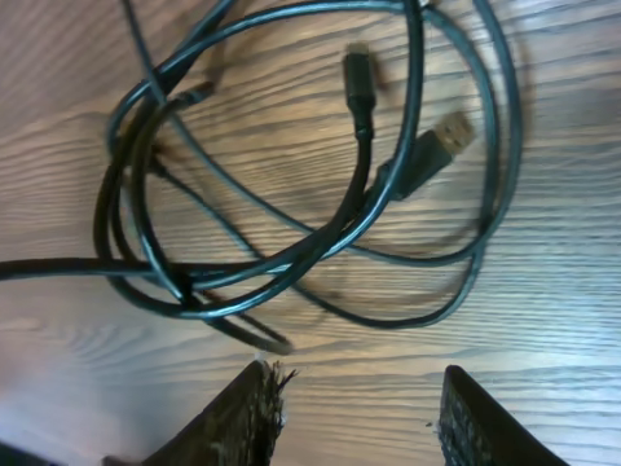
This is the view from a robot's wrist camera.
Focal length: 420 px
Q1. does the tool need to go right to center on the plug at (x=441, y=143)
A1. yes

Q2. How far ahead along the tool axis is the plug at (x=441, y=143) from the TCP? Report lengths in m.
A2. 0.089

